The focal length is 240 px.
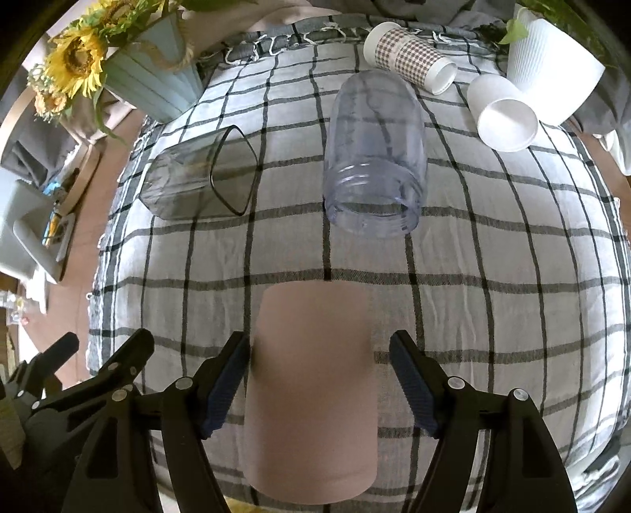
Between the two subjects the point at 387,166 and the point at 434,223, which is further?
the point at 434,223

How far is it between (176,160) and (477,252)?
242mm

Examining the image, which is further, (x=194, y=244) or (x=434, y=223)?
(x=194, y=244)

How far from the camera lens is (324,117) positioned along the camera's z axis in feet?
0.690

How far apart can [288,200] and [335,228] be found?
4.7cm

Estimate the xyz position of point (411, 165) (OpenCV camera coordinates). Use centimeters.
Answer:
(5.1, -5.7, 11.6)

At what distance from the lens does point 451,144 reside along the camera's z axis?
0.587 ft

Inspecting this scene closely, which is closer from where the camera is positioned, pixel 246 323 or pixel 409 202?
pixel 409 202

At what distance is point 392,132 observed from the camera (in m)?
0.118

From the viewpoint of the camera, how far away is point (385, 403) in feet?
0.455

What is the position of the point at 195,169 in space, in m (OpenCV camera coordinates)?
(-0.087, -0.072, 0.145)

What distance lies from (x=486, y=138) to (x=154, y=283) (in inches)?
13.69

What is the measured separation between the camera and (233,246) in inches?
7.38

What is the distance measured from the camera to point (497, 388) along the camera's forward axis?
124 millimetres

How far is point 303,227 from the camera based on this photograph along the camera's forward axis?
18.1 centimetres

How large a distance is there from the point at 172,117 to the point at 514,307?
471 millimetres

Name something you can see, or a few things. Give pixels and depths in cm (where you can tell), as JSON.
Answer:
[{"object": "sunflower vase", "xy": [154, 82]}, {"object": "pink cup", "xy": [311, 379], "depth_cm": 9.9}, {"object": "clear round jar", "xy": [375, 154]}, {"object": "checked paper cup", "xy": [410, 59]}, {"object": "white pot", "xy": [552, 66]}, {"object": "grey square tumbler", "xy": [196, 177], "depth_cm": 14.4}]

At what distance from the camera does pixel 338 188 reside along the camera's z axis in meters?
0.128
